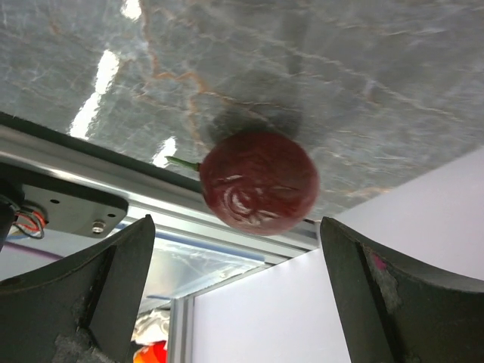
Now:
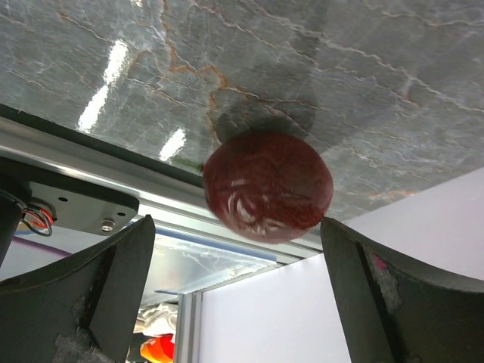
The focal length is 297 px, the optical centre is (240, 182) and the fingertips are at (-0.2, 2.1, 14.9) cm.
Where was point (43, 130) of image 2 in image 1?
[36, 135]
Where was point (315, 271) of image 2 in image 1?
[302, 271]
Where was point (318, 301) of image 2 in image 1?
[306, 301]
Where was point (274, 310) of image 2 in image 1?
[263, 310]
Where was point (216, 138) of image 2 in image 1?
[199, 139]
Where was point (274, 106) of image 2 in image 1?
[250, 108]
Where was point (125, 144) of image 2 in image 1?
[114, 146]
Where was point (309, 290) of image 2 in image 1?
[297, 288]
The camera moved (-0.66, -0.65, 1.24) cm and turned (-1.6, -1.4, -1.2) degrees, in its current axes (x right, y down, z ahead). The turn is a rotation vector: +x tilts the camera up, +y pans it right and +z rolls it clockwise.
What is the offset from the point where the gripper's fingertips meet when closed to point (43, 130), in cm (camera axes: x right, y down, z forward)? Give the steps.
Match in image 1: (36, 135)
Lens distortion: small
With the camera's turn undone = (36, 135) rotated by (1.6, 1.4, 1.2) degrees = (47, 123)
Parallax in y = 123 - 130 = -7 px, too small to triangulate
Estimated depth ~ 16.8 cm
Right of the camera ~ -11.3 cm
Down from the camera ~ -3.0 cm
From the fingertips = (right, down, depth) - fingertips = (-11.3, -3.0, 16.8) - (-0.2, 2.1, 14.9) = (-11.1, -5.1, 1.9) cm
Between the fingers? no
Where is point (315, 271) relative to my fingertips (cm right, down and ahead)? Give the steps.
Match in image 1: (302, 271)
Lens distortion: small
With the camera's turn undone = (302, 271) rotated by (1.6, 1.4, 1.2) degrees = (307, 264)
Parallax in x = 307 - 315 = -8 px, too small to triangulate
Estimated depth ~ 33.2 cm
Right of the camera ~ 8.4 cm
Down from the camera ~ 10.1 cm
From the fingertips = (right, down, depth) - fingertips = (8.4, 10.1, 33.2) - (-0.2, 2.1, 14.9) = (8.6, 8.0, 18.3) cm
Between the fingers? no
